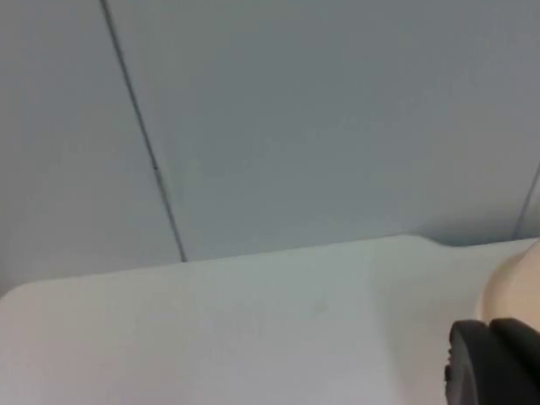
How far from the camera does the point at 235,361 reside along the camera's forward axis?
20.92 inches

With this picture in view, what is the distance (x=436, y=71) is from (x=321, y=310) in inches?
10.39

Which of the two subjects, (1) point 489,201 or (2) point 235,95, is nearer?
(2) point 235,95

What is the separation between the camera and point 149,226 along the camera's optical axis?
1.902 feet

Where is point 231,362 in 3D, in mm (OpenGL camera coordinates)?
(-39, -159, -531)

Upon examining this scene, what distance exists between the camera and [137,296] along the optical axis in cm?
60.0

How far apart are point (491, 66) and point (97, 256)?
44.7 centimetres

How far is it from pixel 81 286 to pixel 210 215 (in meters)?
0.176

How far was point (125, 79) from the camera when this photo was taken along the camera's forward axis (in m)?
0.446

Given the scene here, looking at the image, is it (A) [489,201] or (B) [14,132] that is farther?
(A) [489,201]

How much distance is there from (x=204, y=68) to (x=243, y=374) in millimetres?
289

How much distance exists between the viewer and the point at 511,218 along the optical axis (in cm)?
63.2

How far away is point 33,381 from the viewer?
0.534m

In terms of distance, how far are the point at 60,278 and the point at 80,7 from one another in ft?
1.114

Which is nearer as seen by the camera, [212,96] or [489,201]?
[212,96]

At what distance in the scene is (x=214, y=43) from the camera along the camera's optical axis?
43.2 centimetres

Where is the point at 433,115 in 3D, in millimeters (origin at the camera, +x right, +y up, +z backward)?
(155, 82, -508)

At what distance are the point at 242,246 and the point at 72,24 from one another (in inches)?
11.89

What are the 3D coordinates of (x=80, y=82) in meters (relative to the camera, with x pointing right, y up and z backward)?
(-0.154, 0.098, -0.445)

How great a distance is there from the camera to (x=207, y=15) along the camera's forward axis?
41.4 centimetres

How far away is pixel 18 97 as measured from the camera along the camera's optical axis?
449 mm
